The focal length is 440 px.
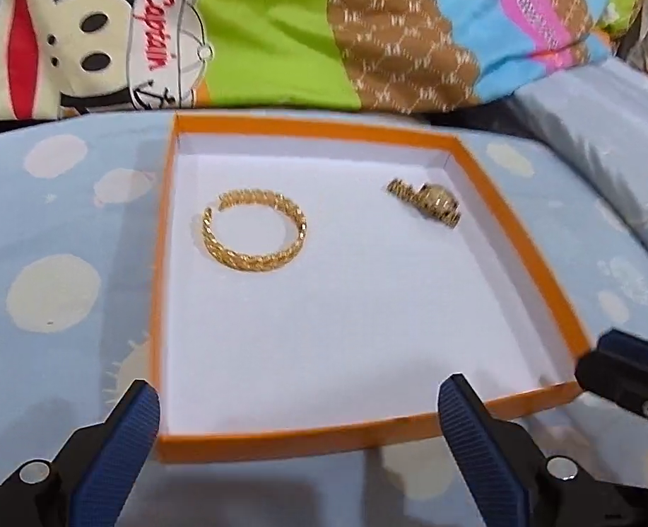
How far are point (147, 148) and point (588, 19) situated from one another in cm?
72.2

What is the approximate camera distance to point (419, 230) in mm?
273

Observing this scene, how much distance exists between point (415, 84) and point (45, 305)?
39.8cm

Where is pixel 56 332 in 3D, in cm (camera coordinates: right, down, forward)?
(-12.2, 3.2, 17.1)

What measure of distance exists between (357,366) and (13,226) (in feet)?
0.675

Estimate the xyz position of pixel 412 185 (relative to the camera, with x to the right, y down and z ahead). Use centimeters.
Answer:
(6.3, -5.5, 30.3)

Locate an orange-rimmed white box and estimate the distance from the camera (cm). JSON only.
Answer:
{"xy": [338, 445], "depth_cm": 15.5}

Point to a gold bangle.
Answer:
(254,229)

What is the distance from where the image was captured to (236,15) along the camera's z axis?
36.1cm

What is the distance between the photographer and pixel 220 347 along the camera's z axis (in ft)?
0.614

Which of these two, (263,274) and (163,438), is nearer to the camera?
(163,438)

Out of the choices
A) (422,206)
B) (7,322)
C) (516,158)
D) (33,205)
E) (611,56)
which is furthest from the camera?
(611,56)

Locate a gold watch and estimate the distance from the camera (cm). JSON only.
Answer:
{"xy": [427, 202], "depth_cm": 27.8}

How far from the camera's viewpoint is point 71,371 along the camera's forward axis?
0.530 feet

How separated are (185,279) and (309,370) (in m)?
0.075

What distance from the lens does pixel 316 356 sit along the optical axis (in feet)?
0.640

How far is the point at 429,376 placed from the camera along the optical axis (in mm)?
200

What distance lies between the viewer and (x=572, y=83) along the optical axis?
0.483 m

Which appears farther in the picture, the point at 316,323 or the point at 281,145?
the point at 281,145

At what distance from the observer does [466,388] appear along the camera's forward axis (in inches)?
4.20
